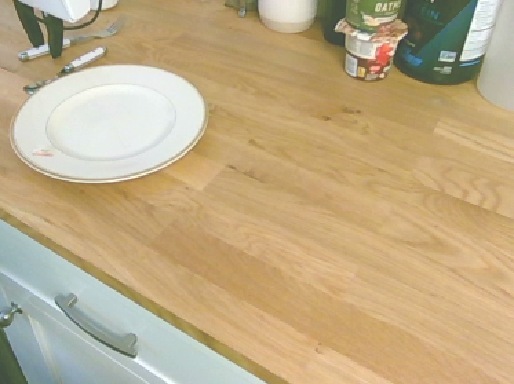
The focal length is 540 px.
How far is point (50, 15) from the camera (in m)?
0.80
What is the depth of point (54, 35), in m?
0.82
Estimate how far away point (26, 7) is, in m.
0.84
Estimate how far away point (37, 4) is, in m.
0.79
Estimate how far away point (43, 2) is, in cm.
77.2
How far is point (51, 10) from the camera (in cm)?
77.2
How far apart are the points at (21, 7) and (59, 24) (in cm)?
7.2
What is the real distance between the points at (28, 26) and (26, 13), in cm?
2.3
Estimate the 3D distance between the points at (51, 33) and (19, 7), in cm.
6.7
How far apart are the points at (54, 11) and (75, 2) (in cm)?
4.3
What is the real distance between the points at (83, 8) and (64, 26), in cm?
7.8
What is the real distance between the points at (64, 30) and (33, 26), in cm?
6.8
